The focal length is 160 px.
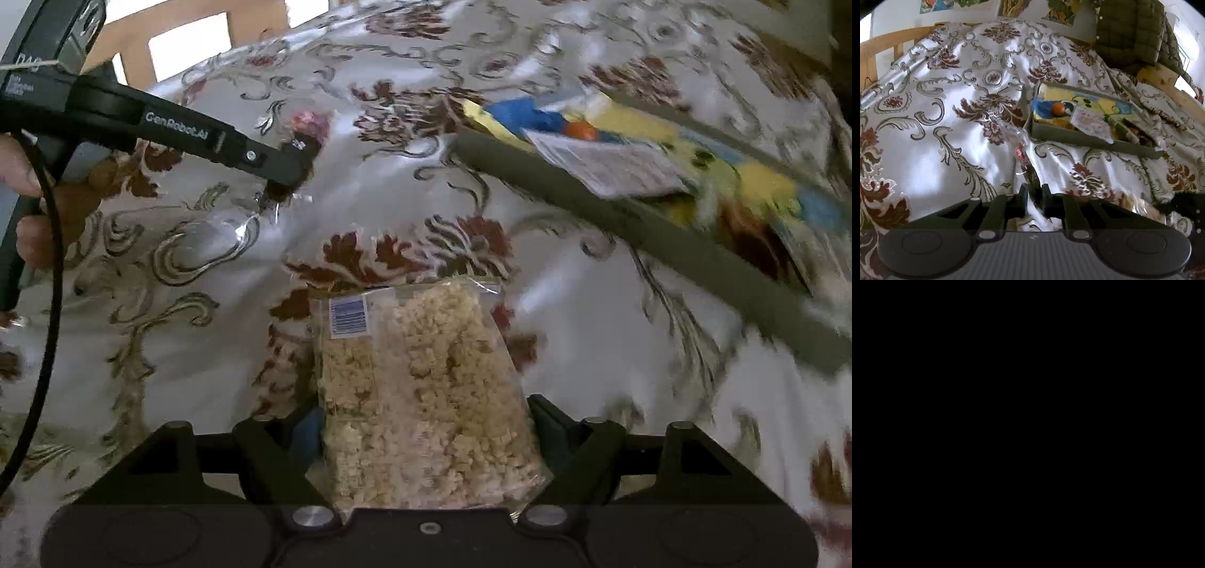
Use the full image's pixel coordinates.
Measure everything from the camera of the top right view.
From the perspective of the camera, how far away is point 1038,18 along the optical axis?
2.647ft

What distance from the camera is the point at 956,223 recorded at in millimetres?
62

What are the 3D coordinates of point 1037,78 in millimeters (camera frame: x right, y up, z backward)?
(9, 239, -501)

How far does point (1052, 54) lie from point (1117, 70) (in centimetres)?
36.8

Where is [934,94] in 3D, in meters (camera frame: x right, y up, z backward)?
(-0.183, 0.102, -0.240)

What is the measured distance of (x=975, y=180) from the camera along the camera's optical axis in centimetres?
18.3

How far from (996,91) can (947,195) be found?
0.320m

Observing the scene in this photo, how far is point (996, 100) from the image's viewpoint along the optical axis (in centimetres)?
34.0

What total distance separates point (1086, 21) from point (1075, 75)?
0.744m

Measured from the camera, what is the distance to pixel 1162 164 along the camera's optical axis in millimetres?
321

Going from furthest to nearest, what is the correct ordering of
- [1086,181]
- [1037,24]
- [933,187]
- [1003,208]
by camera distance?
[1037,24]
[1086,181]
[933,187]
[1003,208]

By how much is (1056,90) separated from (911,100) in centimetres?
41.0

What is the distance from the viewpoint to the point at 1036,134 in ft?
0.984

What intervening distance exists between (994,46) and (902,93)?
0.397 metres

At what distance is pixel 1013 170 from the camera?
215 mm

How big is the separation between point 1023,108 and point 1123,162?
0.841ft

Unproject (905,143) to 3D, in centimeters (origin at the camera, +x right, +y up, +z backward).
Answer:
(-14.8, 0.7, -13.8)

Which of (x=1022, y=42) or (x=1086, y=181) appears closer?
(x=1086, y=181)

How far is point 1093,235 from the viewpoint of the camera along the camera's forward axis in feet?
0.184

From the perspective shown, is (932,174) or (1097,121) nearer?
(932,174)

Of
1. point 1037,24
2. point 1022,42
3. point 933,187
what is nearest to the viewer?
point 933,187

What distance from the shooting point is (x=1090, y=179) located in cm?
26.1

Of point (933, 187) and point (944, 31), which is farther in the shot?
point (944, 31)
